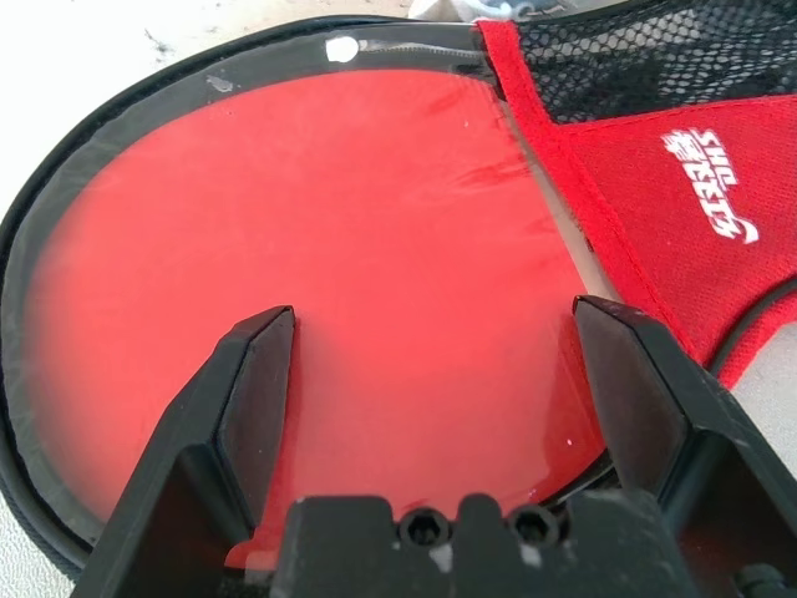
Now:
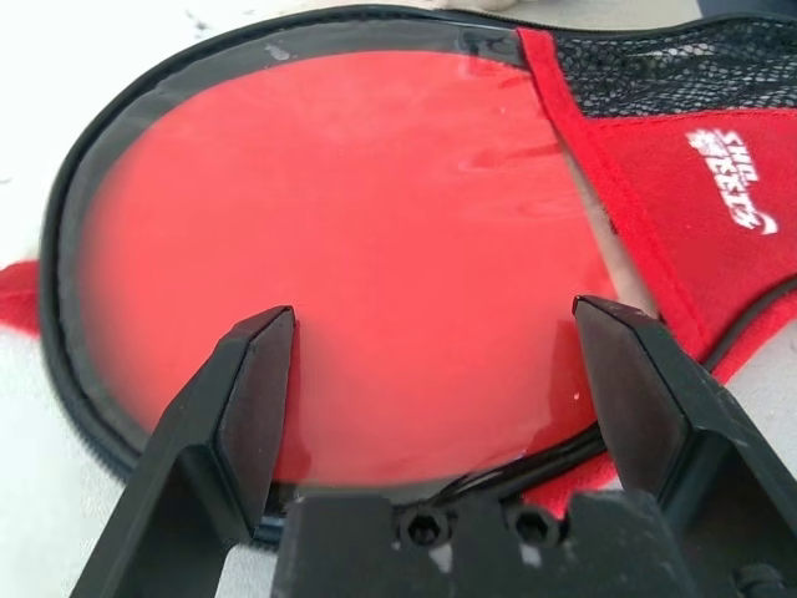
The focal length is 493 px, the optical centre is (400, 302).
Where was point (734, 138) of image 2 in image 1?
[711, 138]
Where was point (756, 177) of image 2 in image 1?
[735, 180]
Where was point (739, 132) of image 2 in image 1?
[716, 131]
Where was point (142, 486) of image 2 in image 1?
on the gripper
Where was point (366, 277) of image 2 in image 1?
[334, 315]
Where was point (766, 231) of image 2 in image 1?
[748, 239]
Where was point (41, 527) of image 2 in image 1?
out of view
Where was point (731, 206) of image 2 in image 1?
[711, 215]
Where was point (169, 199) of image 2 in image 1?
[127, 243]
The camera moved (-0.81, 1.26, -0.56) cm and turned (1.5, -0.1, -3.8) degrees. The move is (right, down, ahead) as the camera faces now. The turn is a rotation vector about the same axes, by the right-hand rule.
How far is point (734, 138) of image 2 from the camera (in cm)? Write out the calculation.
In image 1: (711, 138)
Lens distortion: small
Without the rotation = (711, 138) rotated by (-1.5, 0.1, 3.8) degrees = (719, 173)
Disparity in y = 173 - 138 = 35 px
Pixels from centre = 173 - 302 = -129 px
Depth = (focal length * move down - pixels from centre * move ahead) / disparity = (493 * 1.26 - (-129) * (-0.56)) / 35 = (621.18 - 72.24) / 35 = 548.94 / 35 = 15.7 cm
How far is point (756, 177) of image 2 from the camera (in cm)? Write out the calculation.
In image 1: (735, 180)
Lens distortion: small
Without the rotation = (735, 180) rotated by (-1.5, 0.1, 3.8) degrees = (741, 216)
Disparity in y = 216 - 177 = 39 px
Pixels from centre = 216 - 302 = -86 px
Depth = (focal length * move down - pixels from centre * move ahead) / disparity = (493 * 1.26 - (-86) * (-0.56)) / 39 = (621.18 - 48.16) / 39 = 573.02 / 39 = 14.7 cm
